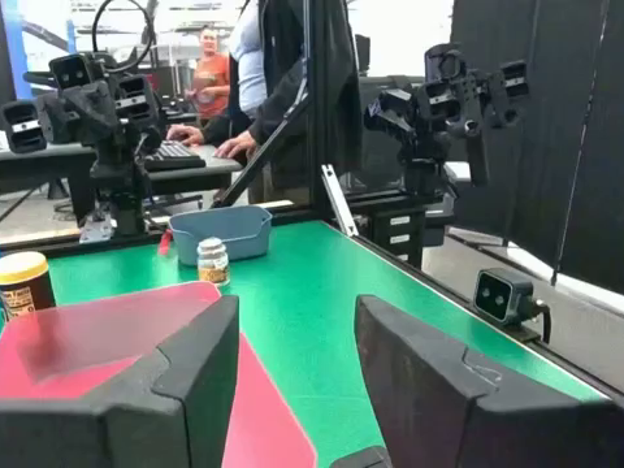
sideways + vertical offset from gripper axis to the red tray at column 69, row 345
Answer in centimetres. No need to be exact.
The offset is 19 cm to the left and 17 cm down.
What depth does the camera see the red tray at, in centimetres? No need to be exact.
Close to 39 cm.
